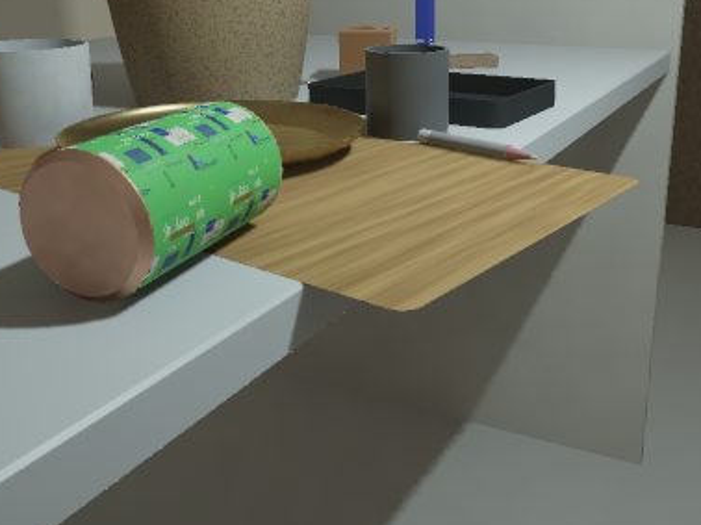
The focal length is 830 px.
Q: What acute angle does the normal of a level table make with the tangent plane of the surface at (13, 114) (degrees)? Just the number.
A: 4
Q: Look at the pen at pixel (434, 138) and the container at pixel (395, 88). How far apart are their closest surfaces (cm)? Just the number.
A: 0.6
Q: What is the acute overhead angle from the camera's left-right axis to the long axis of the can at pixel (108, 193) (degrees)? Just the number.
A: 68
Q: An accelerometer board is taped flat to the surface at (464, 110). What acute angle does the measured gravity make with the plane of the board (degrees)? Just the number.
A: 0
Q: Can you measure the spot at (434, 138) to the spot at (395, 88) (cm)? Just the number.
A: 5.0
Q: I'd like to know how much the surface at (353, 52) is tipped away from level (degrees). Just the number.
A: 90
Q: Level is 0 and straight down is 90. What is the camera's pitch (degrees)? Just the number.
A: 21
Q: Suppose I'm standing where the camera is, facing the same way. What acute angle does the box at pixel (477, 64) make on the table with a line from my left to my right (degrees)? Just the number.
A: 9
